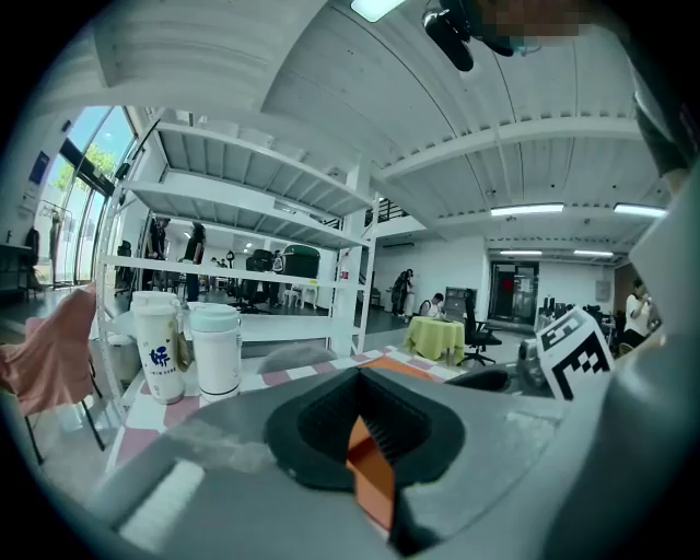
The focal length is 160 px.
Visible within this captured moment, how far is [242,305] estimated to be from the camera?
263.7 centimetres

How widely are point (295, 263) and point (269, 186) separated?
86.0 cm

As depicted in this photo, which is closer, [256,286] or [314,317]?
[314,317]

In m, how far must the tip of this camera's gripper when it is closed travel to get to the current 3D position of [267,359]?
0.46

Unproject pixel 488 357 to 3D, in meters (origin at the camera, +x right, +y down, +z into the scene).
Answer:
(2.268, 1.246, 2.210)

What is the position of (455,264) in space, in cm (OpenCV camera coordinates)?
(272.9, -53.5, 404.5)

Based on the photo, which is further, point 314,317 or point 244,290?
point 244,290

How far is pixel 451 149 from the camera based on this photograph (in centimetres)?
141.3

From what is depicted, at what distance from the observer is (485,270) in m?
3.81

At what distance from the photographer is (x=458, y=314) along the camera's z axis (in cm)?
397.2

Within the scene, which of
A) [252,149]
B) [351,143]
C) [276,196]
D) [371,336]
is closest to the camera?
[252,149]

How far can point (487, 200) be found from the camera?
232.1 cm

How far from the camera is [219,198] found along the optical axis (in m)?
0.72

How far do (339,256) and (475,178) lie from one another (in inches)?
94.06

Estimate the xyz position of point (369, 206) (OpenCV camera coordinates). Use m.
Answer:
(0.147, -0.789, 1.574)

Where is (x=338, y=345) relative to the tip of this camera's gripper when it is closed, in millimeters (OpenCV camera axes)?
(-199, 673, 1766)

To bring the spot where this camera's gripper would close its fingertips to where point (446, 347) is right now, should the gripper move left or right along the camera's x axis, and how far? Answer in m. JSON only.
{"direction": "right", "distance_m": 0.931}

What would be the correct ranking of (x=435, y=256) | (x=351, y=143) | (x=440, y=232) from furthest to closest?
(x=435, y=256) > (x=440, y=232) > (x=351, y=143)

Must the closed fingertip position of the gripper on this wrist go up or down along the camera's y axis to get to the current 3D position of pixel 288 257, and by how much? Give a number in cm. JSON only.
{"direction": "up", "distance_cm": 23.7}

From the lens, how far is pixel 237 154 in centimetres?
84.3

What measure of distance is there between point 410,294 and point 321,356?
4419mm

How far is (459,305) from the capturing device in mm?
3977

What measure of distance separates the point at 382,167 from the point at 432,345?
2.54 meters

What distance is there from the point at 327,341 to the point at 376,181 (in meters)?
2.36

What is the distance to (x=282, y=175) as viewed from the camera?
3.733 feet

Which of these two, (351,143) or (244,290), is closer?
(351,143)

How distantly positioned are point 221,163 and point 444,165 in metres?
2.62
